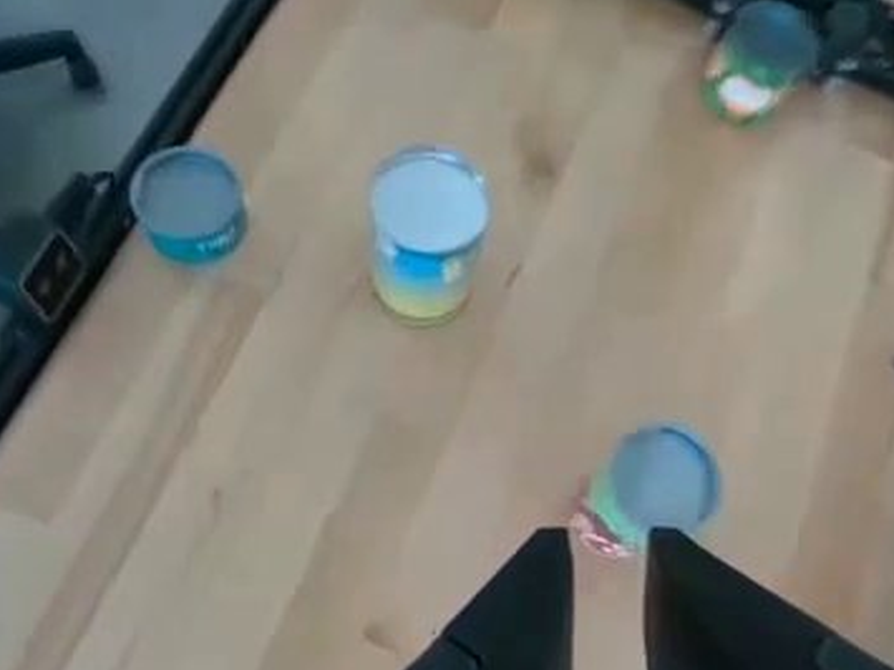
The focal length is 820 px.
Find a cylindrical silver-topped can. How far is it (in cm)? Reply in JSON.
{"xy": [429, 192], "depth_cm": 45.0}
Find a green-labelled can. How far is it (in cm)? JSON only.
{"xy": [764, 51], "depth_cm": 57.3}
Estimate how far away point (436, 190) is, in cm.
45.1
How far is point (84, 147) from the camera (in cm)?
139.4
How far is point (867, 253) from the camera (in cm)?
60.6
